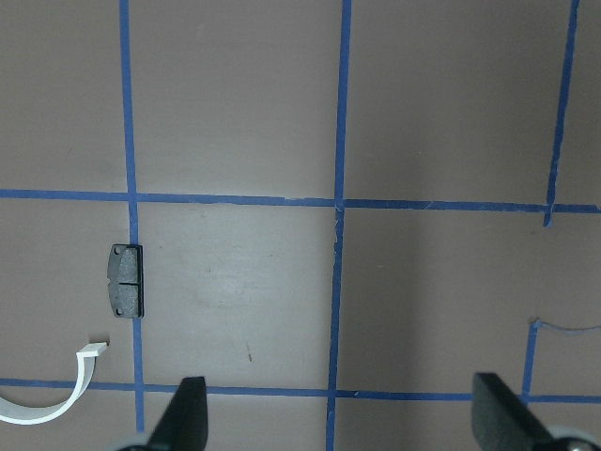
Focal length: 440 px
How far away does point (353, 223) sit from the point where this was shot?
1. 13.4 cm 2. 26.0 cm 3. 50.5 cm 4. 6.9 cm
3

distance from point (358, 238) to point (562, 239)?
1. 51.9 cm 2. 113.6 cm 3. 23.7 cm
3

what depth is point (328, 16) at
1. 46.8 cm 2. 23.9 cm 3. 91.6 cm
1

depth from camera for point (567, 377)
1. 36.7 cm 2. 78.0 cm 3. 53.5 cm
3

